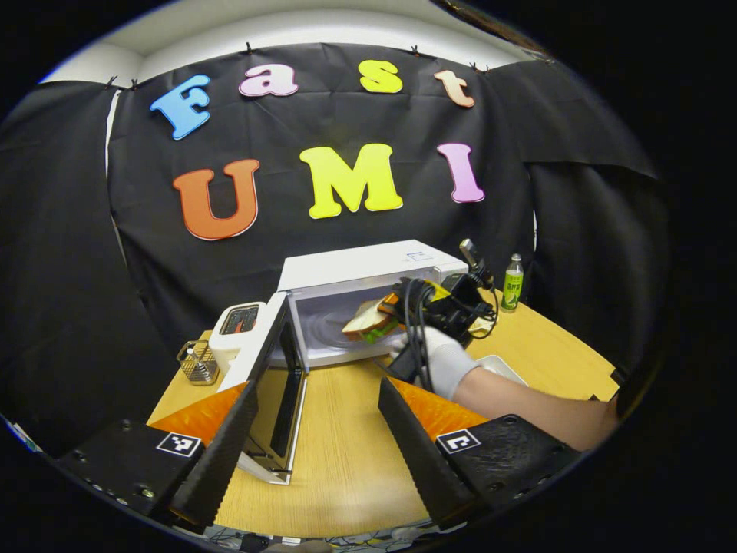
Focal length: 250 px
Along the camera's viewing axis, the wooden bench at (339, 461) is 29.2 centimetres out.
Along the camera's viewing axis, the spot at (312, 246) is 82.8 centimetres out.
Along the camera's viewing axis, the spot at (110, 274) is 46.4 centimetres out.
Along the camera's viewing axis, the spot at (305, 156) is 74.0 centimetres out.
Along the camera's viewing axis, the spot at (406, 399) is 12.0 centimetres out.
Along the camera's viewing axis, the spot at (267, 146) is 68.2 centimetres out.
